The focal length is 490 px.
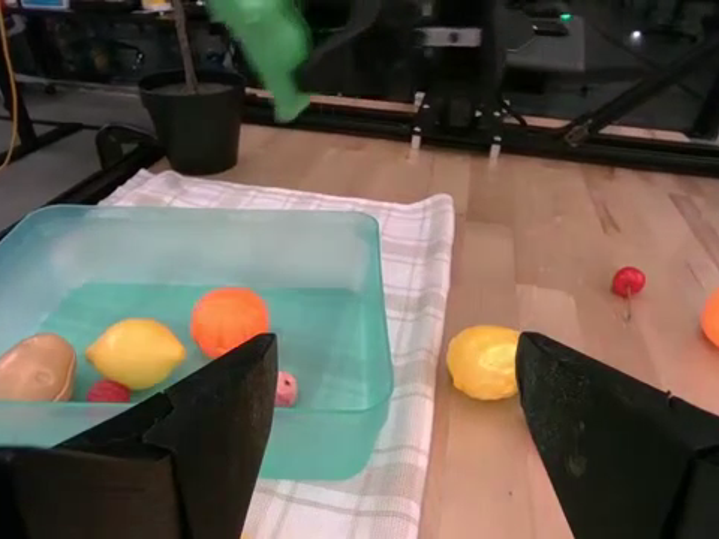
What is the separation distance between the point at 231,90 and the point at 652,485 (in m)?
0.54

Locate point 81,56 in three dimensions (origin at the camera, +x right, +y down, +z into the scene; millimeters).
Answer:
(-1960, -1503, 3364)

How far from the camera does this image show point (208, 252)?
0.39 m

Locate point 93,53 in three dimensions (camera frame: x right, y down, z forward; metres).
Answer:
(-1.871, -1.521, 3.358)

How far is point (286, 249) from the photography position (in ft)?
1.26

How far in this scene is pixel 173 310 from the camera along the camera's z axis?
366mm

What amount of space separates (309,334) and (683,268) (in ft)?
1.16

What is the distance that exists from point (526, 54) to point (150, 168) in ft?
2.25

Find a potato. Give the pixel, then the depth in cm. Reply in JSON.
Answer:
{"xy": [32, 367], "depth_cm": 25.9}

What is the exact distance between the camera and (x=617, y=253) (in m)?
0.46

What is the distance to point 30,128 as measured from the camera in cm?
247.8

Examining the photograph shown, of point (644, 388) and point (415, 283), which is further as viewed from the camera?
point (415, 283)

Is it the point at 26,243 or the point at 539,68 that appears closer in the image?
the point at 26,243

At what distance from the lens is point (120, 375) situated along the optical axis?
280 mm

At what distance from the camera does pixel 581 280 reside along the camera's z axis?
1.398 ft

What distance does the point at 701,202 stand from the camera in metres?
0.56

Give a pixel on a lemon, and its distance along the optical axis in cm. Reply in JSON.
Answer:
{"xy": [137, 352], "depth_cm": 27.9}

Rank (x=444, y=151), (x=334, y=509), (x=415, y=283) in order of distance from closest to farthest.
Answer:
(x=334, y=509) < (x=415, y=283) < (x=444, y=151)

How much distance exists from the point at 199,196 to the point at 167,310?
0.18 metres
